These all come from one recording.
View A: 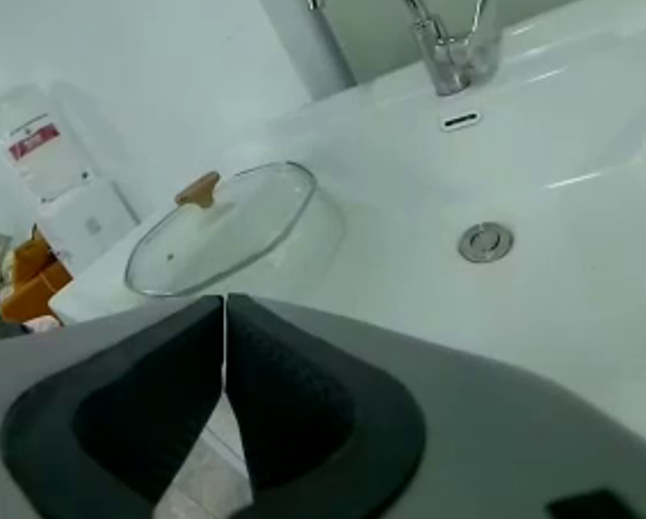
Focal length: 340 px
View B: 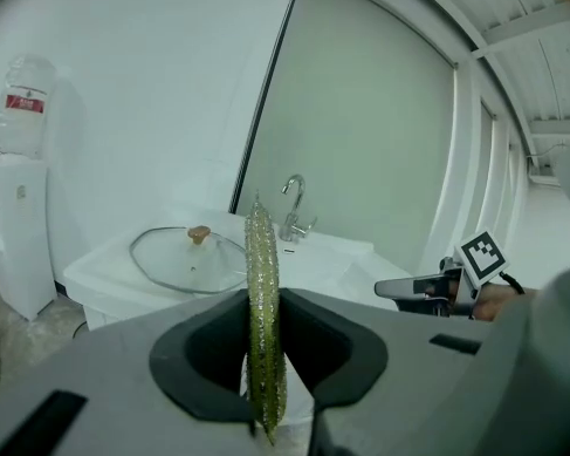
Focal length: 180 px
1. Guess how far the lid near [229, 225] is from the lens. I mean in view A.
0.453 m
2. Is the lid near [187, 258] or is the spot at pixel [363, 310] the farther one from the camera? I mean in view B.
the lid near [187, 258]
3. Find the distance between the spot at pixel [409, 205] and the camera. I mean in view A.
0.519 m
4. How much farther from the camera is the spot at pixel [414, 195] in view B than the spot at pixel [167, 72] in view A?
0.439 m
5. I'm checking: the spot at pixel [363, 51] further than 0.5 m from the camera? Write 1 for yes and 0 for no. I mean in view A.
1
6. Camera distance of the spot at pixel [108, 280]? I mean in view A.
0.448 m
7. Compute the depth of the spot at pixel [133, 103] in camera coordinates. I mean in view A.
0.808 m
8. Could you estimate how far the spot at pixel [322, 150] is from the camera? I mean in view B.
0.856 m
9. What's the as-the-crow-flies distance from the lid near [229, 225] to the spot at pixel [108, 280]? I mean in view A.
0.197 m
